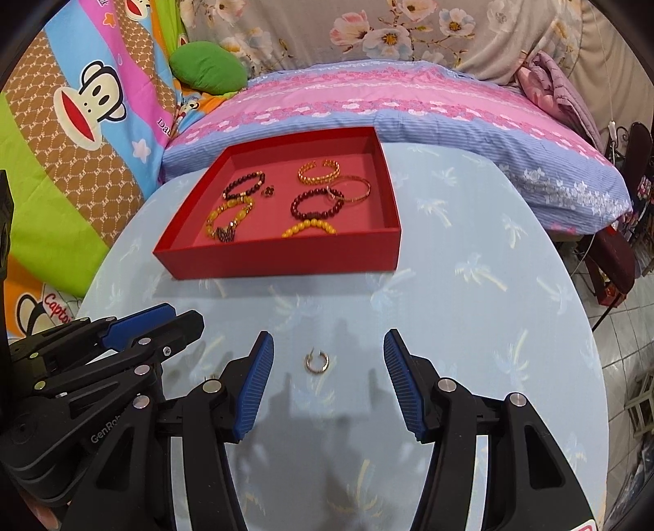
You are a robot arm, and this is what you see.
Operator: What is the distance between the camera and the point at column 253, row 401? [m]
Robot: 0.083 m
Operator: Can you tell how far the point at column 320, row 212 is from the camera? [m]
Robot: 0.286 m
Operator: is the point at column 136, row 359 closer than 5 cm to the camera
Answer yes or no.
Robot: No
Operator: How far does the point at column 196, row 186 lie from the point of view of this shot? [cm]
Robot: 28.6 cm
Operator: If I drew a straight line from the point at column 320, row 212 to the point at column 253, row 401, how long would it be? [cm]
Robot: 23.6 cm
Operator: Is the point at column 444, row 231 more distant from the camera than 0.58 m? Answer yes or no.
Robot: No
